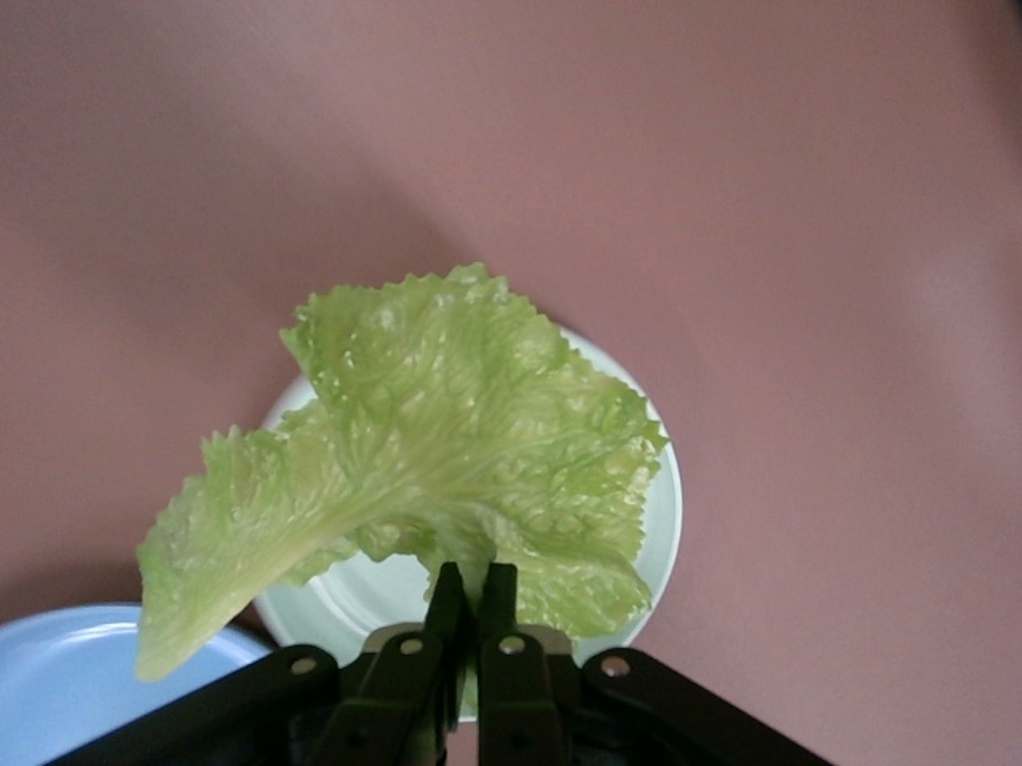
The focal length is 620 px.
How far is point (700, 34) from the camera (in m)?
0.278
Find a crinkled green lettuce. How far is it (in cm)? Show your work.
Location: (463, 438)
Endpoints: (184, 484), (662, 438)
Apparent size = √((662 - 184)² + (484 - 438)²) = 480 px
Real size ≈ 11.5 cm
Depth = focal length · real size / apparent size = 620 · 11.5 / 480 = 14.9 cm
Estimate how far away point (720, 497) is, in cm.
32.5
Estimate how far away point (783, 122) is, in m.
0.291
